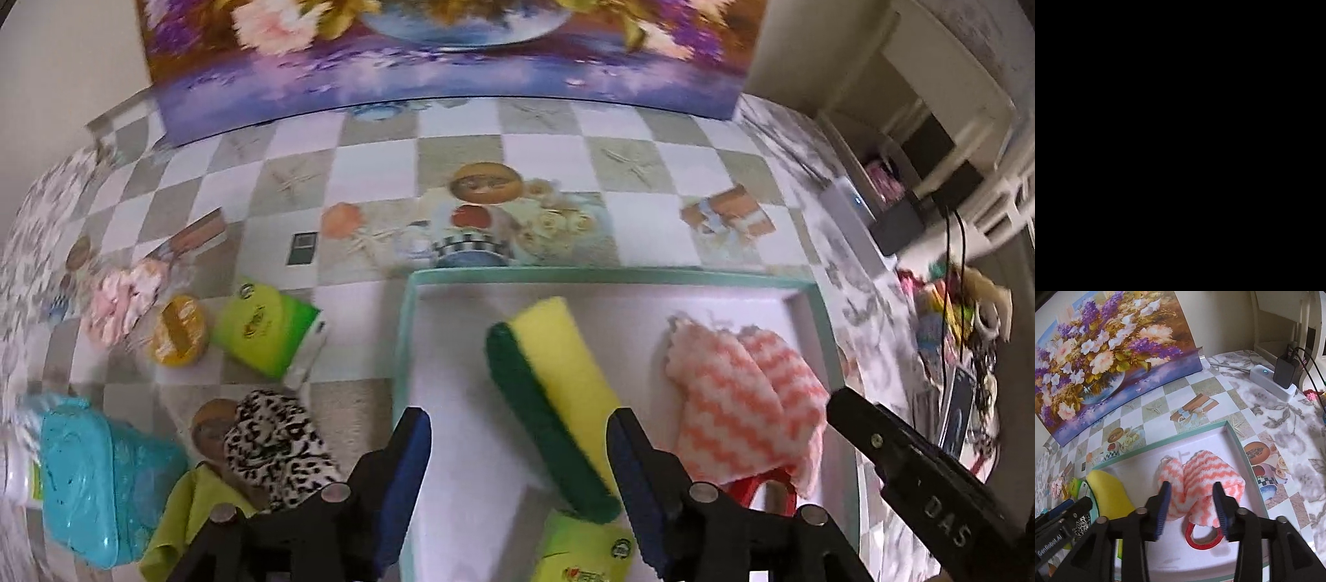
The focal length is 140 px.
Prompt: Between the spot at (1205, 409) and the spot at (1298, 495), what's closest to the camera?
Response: spot at (1298, 495)

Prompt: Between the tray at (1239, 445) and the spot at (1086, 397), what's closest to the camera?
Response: tray at (1239, 445)

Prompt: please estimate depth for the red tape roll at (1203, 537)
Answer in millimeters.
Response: 158

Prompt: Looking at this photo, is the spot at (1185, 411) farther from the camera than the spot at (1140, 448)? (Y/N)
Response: Y

